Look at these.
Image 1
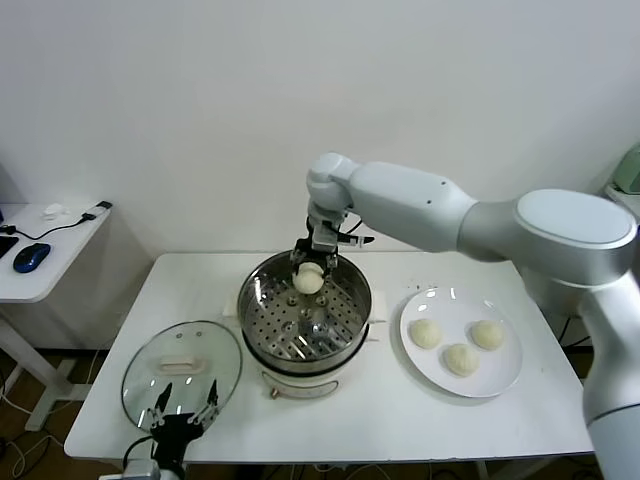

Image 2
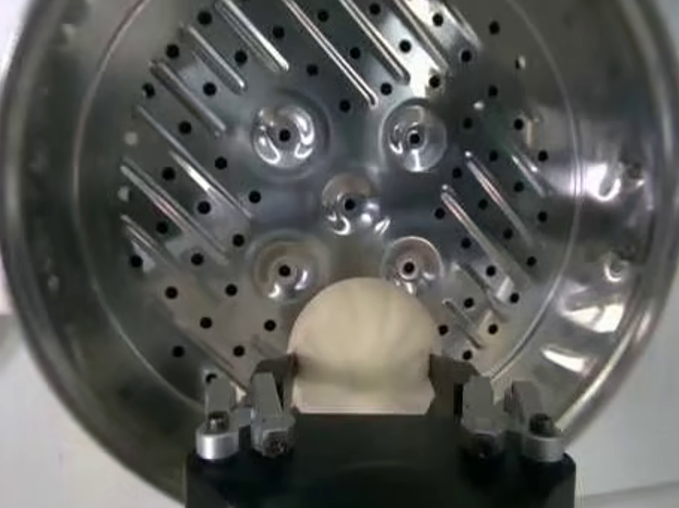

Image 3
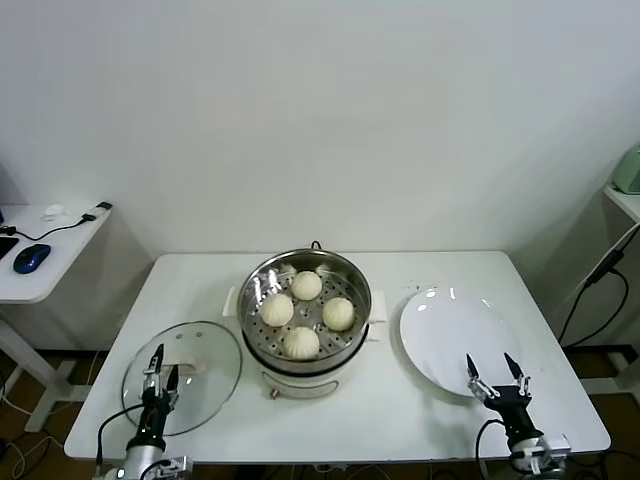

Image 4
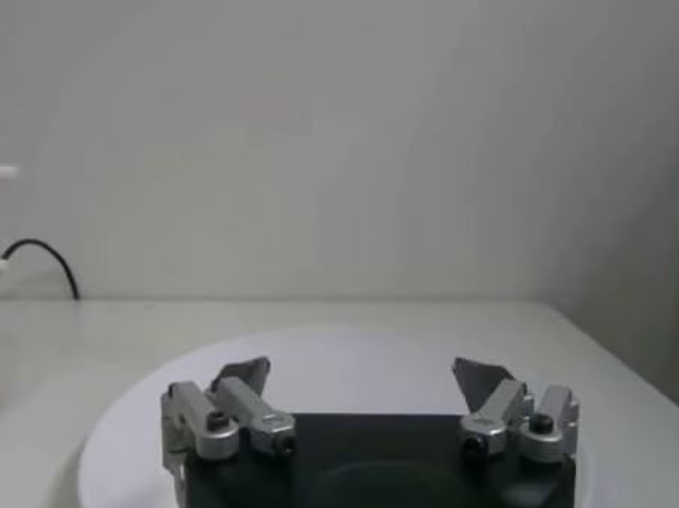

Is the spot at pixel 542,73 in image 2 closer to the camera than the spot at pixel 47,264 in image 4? yes
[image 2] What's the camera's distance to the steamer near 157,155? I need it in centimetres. 25 centimetres
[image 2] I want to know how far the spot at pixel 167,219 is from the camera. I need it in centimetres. 25 centimetres
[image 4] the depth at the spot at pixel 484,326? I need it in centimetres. 56 centimetres
